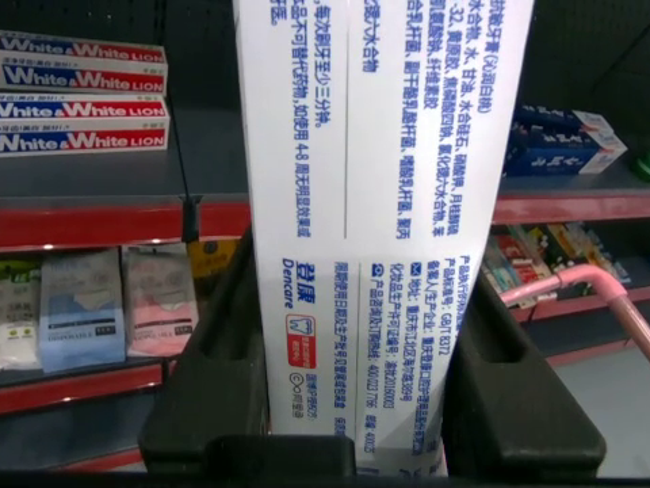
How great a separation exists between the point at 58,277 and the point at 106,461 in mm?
487

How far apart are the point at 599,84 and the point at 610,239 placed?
1.677ft

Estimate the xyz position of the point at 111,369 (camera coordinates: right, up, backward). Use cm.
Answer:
(-34.7, -20.4, -69.9)

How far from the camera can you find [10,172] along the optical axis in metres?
0.376

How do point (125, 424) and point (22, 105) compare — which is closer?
point (22, 105)

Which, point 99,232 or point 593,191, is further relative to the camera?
point 593,191

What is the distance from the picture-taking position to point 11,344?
2.158 feet

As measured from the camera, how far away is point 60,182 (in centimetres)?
38.7

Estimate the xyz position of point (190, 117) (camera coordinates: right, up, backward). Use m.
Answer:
(-0.155, 0.145, -0.500)

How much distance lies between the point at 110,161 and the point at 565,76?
1.026m

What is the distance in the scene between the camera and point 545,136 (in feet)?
2.142

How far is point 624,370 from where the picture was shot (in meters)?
1.725

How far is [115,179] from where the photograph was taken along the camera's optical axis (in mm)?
408

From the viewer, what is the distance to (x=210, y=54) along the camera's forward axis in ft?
1.978

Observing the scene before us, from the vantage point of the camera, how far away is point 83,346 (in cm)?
67.4

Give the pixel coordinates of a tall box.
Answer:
(377, 204)

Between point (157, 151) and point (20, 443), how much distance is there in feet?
2.901

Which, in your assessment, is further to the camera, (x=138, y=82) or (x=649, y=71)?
(x=649, y=71)
